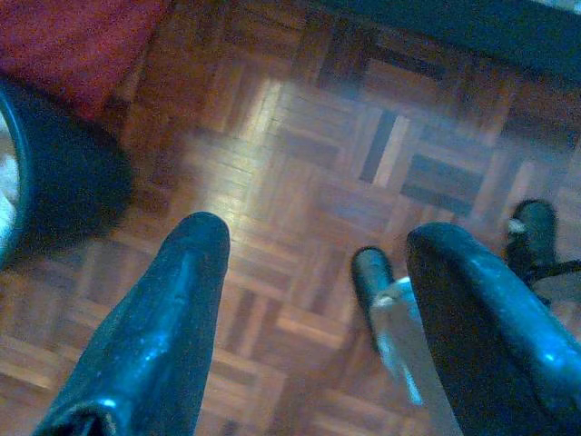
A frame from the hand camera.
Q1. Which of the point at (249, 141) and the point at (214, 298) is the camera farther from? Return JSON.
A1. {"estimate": "point at (249, 141)"}

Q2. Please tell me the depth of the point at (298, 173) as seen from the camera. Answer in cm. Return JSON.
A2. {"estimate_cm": 64.0}

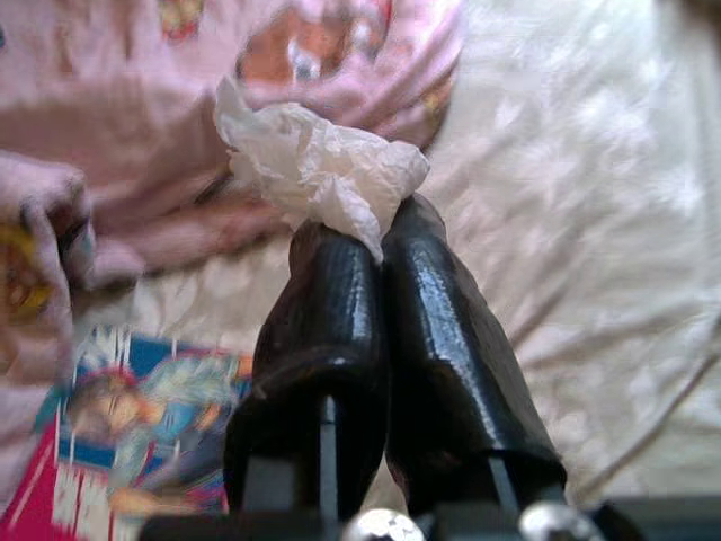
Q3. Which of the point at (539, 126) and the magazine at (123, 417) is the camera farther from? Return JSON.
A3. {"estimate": "point at (539, 126)"}

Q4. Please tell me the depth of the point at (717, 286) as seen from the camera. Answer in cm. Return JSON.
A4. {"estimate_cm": 38.0}

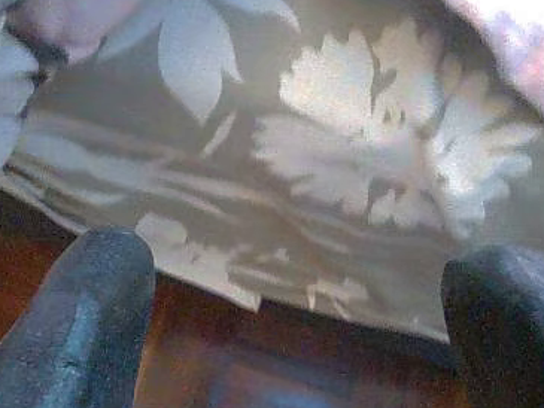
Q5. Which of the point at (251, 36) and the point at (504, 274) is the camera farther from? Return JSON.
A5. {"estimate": "point at (251, 36)"}

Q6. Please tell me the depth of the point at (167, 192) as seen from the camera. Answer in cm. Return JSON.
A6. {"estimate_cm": 33.6}

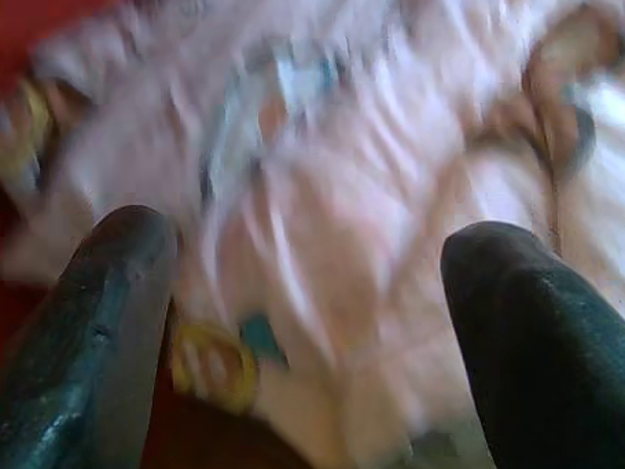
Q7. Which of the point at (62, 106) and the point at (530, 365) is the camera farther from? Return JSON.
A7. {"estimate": "point at (62, 106)"}

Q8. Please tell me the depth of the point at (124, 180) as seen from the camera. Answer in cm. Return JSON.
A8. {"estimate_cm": 39.2}

